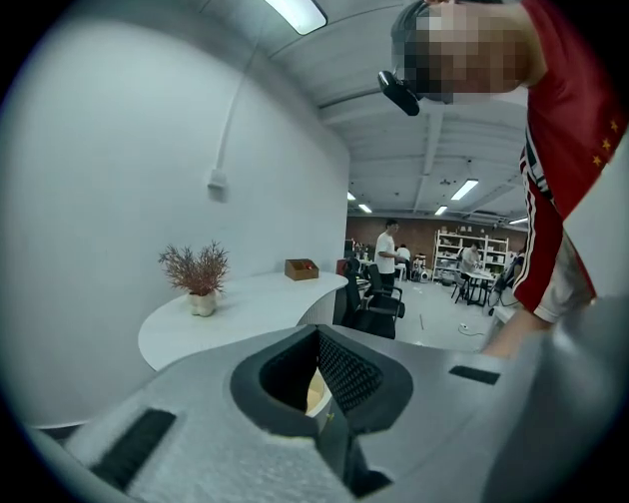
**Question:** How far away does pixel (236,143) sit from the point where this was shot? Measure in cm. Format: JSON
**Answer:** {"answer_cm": 76.5}

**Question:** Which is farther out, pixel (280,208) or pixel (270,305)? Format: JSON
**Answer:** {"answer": "pixel (280,208)"}

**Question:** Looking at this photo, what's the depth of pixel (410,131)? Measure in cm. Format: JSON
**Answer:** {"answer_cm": 155.3}

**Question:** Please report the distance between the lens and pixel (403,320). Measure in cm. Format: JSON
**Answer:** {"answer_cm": 238.2}

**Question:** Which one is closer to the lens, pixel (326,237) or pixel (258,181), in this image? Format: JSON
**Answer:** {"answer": "pixel (258,181)"}

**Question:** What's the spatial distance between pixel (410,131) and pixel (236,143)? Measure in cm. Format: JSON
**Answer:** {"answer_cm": 224.0}

